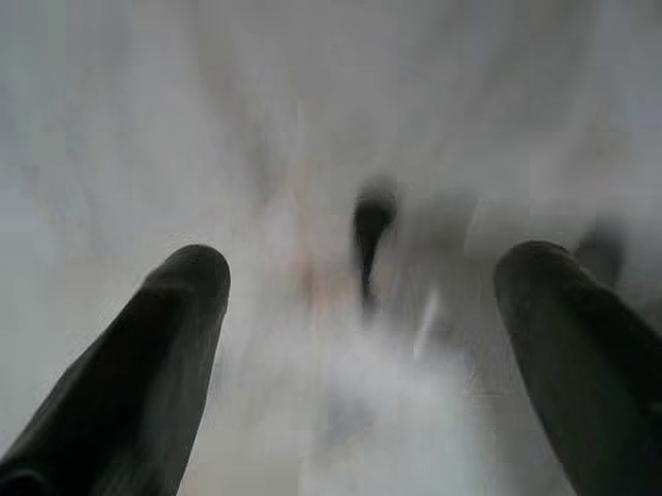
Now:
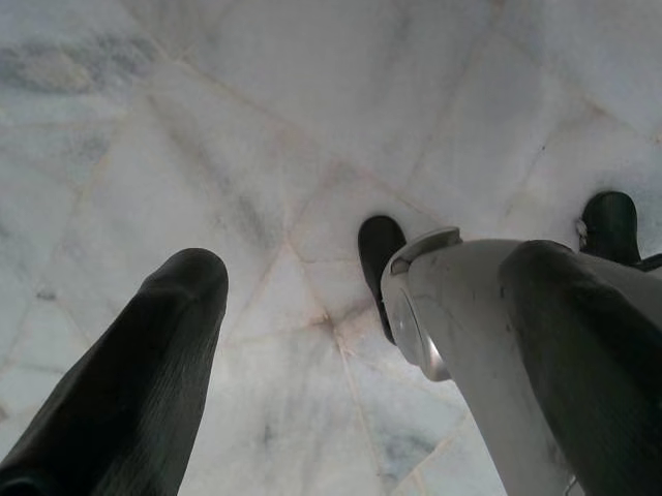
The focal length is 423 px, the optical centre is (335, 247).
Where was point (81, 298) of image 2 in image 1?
[68, 182]
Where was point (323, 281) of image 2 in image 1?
[314, 231]
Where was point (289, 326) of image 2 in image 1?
[269, 266]
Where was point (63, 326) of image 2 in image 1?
[44, 206]
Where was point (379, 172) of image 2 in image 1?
[399, 137]
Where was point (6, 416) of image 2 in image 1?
out of view
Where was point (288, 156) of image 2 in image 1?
[313, 97]
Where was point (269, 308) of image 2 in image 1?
[254, 243]
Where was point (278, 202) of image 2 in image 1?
[292, 140]
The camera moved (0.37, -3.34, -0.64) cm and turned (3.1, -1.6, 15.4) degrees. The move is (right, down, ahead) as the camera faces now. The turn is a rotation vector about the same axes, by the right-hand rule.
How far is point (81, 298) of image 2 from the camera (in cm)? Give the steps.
Match in image 1: (68, 182)
Lens distortion: small
Corrected for the turn = (68, 182) rotated by (-3.1, 1.6, -15.4) degrees = (80, 276)
Disparity in y = 276 - 298 = -22 px
Pixels from centre = 276 - 247 = 29 px
Depth = (focal length * move down - pixels from centre * move ahead) / disparity = (423 * (-3.34) - 29 * (-0.64)) / (-22) = (-1412.82 - (-18.56)) / (-22) = -1394.26 / (-22) = 63.4 cm
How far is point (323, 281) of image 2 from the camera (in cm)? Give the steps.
Match in image 1: (314, 231)
Lens distortion: small
Corrected for the turn = (314, 231) rotated by (-3.1, 1.6, -15.4) degrees = (325, 258)
Disparity in y = 258 - 281 = -23 px
Pixels from centre = 258 - 247 = 11 px
Depth = (focal length * move down - pixels from centre * move ahead) / disparity = (423 * (-3.34) - 11 * (-0.64)) / (-23) = (-1412.82 - (-7.04)) / (-23) = -1405.78 / (-23) = 61.1 cm
